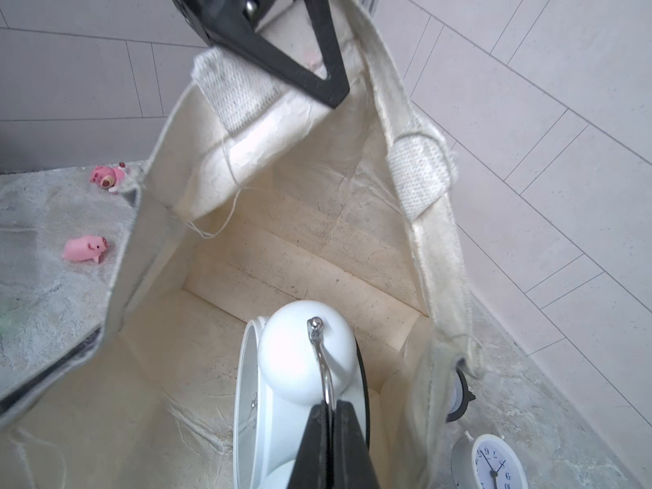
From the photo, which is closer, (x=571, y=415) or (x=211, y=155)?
(x=211, y=155)

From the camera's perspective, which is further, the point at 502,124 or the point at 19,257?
the point at 502,124

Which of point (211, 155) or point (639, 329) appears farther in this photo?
point (639, 329)

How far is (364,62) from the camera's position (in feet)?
0.533

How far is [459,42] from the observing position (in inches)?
19.86

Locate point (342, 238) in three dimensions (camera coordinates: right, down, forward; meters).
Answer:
(0.017, -0.005, 0.292)

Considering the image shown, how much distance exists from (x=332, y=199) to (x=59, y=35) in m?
0.532

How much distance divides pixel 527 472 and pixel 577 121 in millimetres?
496

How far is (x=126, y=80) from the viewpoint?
1.762ft

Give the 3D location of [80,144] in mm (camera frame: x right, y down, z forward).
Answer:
(-477, -182, 559)

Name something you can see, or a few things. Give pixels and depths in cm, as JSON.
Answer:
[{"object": "bell", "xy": [301, 342], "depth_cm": 13.0}]

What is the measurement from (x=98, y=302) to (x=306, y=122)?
0.403 meters

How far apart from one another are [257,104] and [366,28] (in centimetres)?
7.0

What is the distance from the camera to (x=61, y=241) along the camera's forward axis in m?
0.430

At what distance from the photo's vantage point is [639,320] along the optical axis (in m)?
0.400

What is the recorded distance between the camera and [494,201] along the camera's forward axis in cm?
51.8

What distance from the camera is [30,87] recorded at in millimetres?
473

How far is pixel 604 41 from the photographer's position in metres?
0.365
